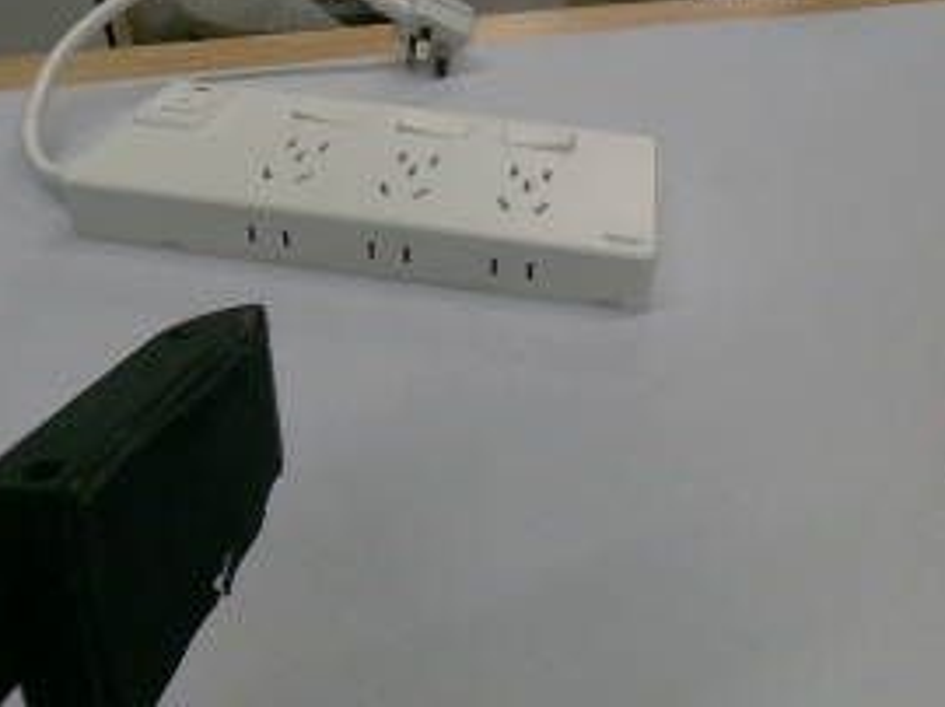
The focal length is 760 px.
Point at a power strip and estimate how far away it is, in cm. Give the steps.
Position in the image: (330, 183)
Edge pixels: (88, 151), (654, 225)
Apparent span = √((654 - 88)² + (225 - 151)²) = 571 px
Physical span ≈ 21.1 cm
Depth = focal length · physical span / apparent span = 760 · 21.1 / 571 = 28.1 cm
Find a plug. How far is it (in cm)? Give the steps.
Position in the image: (432, 29)
Edge pixels: (407, 18), (463, 47)
Apparent span = √((463 - 407)² + (47 - 18)²) = 63 px
Physical span ≈ 3.2 cm
Depth = focal length · physical span / apparent span = 760 · 3.2 / 63 = 38.6 cm
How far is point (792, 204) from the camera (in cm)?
33.5
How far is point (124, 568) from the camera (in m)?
0.06
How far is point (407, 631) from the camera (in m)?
0.18
